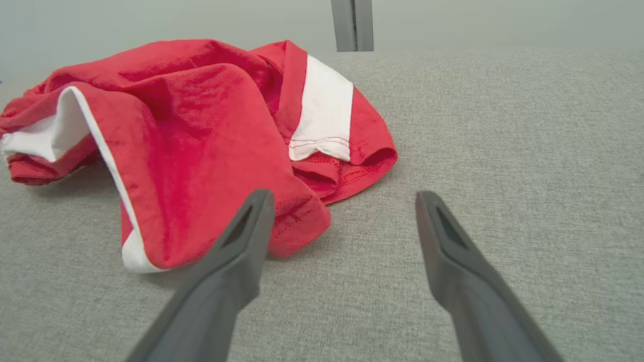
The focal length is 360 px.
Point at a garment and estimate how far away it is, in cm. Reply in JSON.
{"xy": [193, 129], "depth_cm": 22.8}
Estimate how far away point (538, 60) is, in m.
0.338
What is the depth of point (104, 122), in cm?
19.1
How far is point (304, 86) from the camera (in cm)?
26.3
